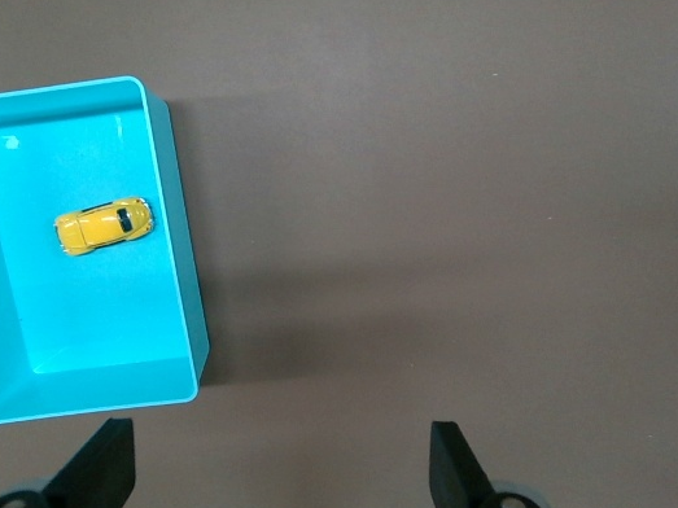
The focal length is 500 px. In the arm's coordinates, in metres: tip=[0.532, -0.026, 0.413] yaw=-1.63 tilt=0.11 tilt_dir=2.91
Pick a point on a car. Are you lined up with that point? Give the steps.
Car: pixel (104, 226)
Going straight down, the gripper lands at: (314, 224)
Offset right in the image ~ -0.223 m
Offset up in the image ~ 0.010 m
Image right, in the arm's axes = (cos(yaw), sin(yaw)) = (cos(-1.63), sin(-1.63)) = (-0.059, -0.998)
Image up, in the arm's axes = (-sin(yaw), cos(yaw)) = (0.998, -0.059)
Move = offset right * image right + offset up * image up = -0.223 * (-0.059, -0.998) + 0.010 * (0.998, -0.059) = (0.023, 0.222) m
Target = tip + move = (0.532, -0.026) + (0.023, 0.222) = (0.555, 0.196) m
Distance to move = sqrt(0.023**2 + 0.222**2) = 0.223 m
Lined up (within 0.02 m)? 0.223 >= 0.02, so no
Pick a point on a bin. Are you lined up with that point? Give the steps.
Bin: pixel (189, 300)
Going straight down, the gripper lands at: (314, 224)
Offset right in the image ~ -0.132 m
Offset up in the image ~ -0.069 m
Image right, in the arm's axes = (cos(yaw), sin(yaw)) = (cos(-1.63), sin(-1.63)) = (-0.059, -0.998)
Image up, in the arm's axes = (-sin(yaw), cos(yaw)) = (0.998, -0.059)
Move = offset right * image right + offset up * image up = -0.132 * (-0.059, -0.998) + (-0.069) * (0.998, -0.059) = (-0.061, 0.136) m
Target = tip + move = (0.532, -0.026) + (-0.061, 0.136) = (0.471, 0.110) m
Distance to move = sqrt((-0.061)**2 + 0.136**2) = 0.149 m
Lined up (within 0.02 m)? 0.149 >= 0.02, so no
